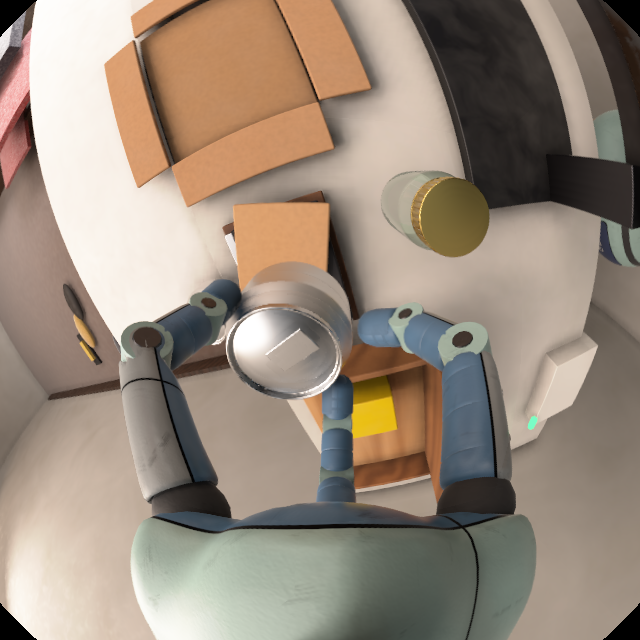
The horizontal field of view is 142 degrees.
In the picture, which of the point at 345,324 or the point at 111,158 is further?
the point at 111,158

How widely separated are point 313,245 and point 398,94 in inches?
7.19

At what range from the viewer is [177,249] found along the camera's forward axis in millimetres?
275

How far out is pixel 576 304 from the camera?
0.283 metres

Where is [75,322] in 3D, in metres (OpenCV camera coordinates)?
(-1.782, 0.018, 1.276)

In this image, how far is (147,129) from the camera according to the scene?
173 millimetres

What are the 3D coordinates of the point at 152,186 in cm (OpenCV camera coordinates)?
(-19.9, -15.9, 23.2)

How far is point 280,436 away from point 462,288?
0.795 metres

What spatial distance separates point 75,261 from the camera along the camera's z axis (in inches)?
10.86

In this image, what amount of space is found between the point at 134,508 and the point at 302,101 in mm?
1296

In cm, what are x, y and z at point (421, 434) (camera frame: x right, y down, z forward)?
(16.4, 18.5, 36.5)

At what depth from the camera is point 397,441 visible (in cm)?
37.4

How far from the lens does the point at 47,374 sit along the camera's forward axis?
1.742 meters

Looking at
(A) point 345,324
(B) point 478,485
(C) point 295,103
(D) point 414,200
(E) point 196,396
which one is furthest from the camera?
(E) point 196,396

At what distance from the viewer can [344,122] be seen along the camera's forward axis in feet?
0.644

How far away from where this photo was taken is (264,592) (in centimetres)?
1.5

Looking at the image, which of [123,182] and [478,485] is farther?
[123,182]

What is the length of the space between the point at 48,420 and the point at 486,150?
11.400ft

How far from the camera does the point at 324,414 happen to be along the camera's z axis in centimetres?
13.9

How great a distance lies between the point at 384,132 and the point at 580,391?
97.1 cm

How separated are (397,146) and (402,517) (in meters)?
0.275

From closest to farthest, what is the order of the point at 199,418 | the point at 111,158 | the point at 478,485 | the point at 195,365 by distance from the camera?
the point at 478,485
the point at 111,158
the point at 199,418
the point at 195,365

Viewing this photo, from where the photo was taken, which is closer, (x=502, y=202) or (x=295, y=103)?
(x=295, y=103)
